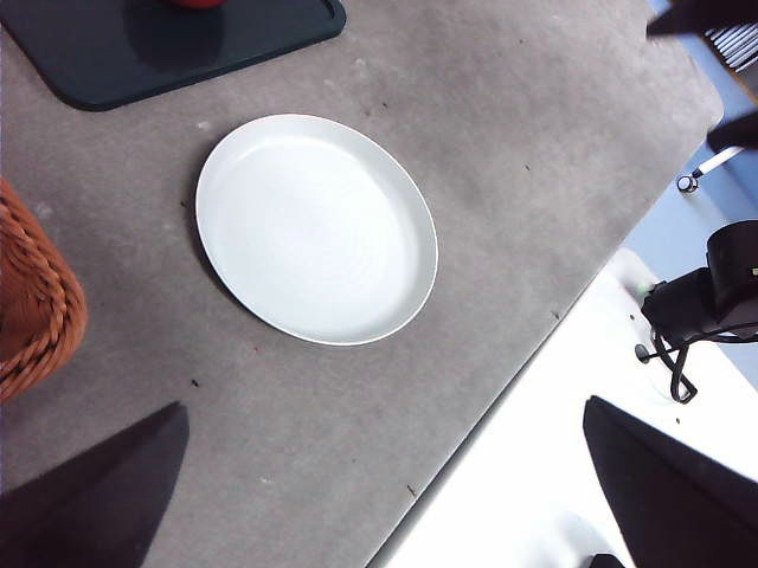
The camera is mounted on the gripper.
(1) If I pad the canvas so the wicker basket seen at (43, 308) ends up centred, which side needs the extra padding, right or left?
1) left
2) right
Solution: 1
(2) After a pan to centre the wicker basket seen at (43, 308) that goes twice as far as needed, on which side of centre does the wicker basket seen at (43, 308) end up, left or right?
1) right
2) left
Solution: 1
